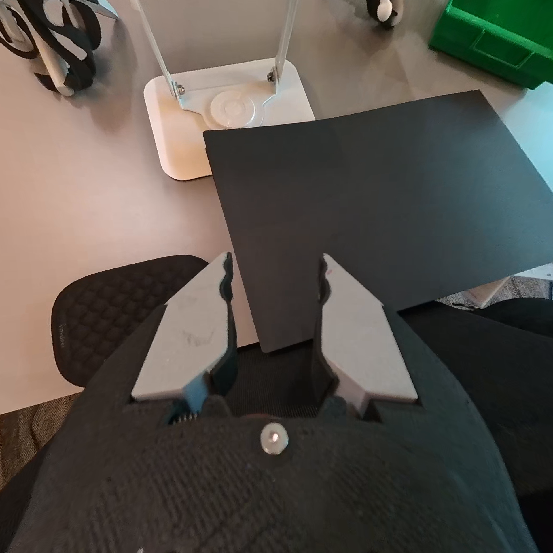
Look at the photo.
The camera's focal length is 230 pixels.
The camera sees the surface at (12, 354) at a depth of 25.7 cm.
The distance from the surface at (64, 343) to the surface at (530, 287) is 178.0 cm.
The z-distance from the camera to the surface at (501, 421) is 13.2 cm.
The photo places the surface at (340, 199) at a depth of 30.6 cm.
The surface at (415, 100) lies at roughly 36.3 cm from the camera.
Weighing the surface at (530, 287) against the surface at (244, 95) for camera distance, the nearer is the surface at (244, 95).
The depth of the surface at (64, 343) is 24.7 cm.
